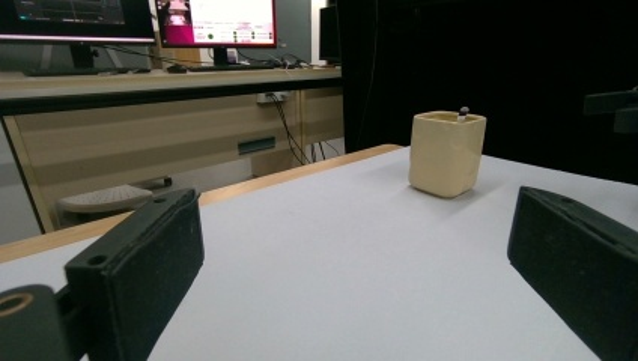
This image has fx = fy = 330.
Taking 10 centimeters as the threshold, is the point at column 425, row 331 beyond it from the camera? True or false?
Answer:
True
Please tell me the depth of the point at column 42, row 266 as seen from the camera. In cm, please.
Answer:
32.1 centimeters
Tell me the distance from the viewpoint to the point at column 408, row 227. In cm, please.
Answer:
38.7 centimeters
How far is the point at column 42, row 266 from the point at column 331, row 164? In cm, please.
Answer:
47.3 centimeters
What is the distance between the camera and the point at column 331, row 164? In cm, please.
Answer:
66.8 centimeters
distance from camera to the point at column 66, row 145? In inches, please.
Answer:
46.1 inches
